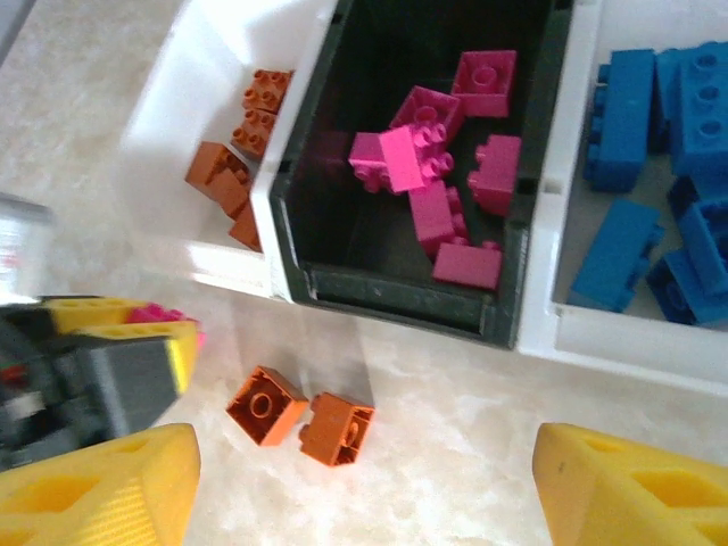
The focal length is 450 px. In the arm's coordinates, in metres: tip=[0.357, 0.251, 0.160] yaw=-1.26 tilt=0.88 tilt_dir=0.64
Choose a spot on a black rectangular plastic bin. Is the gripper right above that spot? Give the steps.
Black rectangular plastic bin: at (398, 306)
Where the gripper would land: (472, 448)
Offset right in the picture ≈ -0.025 m
Offset up in the picture ≈ 0.066 m
Picture right, in the arm's axes = (cos(yaw), sin(yaw)) = (cos(-1.26), sin(-1.26)) = (0.306, -0.952)
Picture up, in the arm's axes = (-sin(yaw), cos(yaw)) = (0.952, 0.306)
Move = offset right · picture right + offset up · picture up = -0.025 · (0.306, -0.952) + 0.066 · (0.952, 0.306) = (0.055, 0.044) m
New position = tip + move = (0.357, 0.251) + (0.055, 0.044) = (0.412, 0.295) m
Distance to move = √(0.055² + 0.044²) = 0.070 m
Lined up (within 0.02 m)? 0.070 ≥ 0.02, so no
